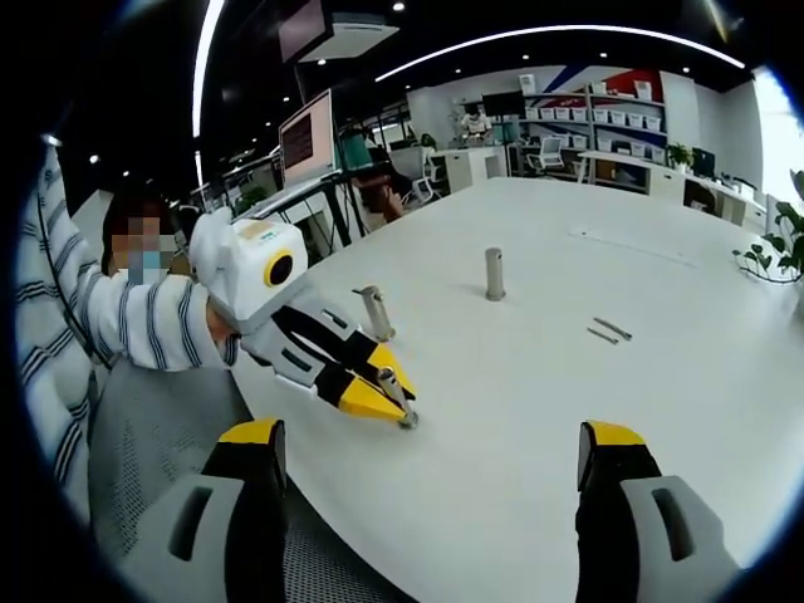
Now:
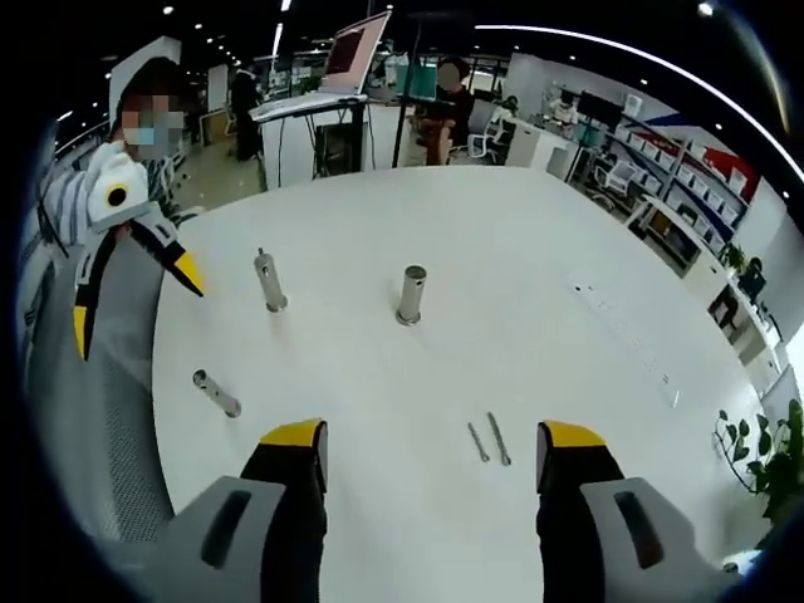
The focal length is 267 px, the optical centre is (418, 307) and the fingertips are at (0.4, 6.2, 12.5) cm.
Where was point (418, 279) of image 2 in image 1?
[498, 254]
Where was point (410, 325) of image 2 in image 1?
[501, 300]
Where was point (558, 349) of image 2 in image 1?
[601, 269]
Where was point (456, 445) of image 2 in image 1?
[591, 344]
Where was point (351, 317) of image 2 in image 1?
[455, 314]
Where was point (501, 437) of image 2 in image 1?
[613, 326]
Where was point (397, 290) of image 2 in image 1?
[474, 283]
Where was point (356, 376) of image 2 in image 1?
[493, 343]
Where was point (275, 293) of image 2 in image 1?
[383, 325]
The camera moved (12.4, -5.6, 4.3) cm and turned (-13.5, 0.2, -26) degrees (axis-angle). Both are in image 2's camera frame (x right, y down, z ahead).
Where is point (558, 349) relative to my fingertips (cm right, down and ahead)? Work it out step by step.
Match in image 1: (601, 269)
Lens distortion: too large to triangulate
Depth: about 28.7 cm
Right of the camera: about 16.8 cm
Down from the camera: about 5.1 cm
Offset = (right, down, depth) - fingertips = (16.8, 5.1, 28.7) - (0.4, 6.2, 12.5) = (16.4, -1.1, 16.2) cm
Would the fingertips close on that exact spot? no
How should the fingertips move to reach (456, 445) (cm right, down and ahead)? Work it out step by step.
Match in image 1: (591, 344)
Lens distortion: too large to triangulate
Depth: about 20.2 cm
Right of the camera: about 3.2 cm
Down from the camera: about 11.6 cm
Offset = (right, down, depth) - fingertips = (3.2, 11.6, 20.2) - (0.4, 6.2, 12.5) = (2.8, 5.4, 7.7) cm
Would the fingertips close on that exact spot? no
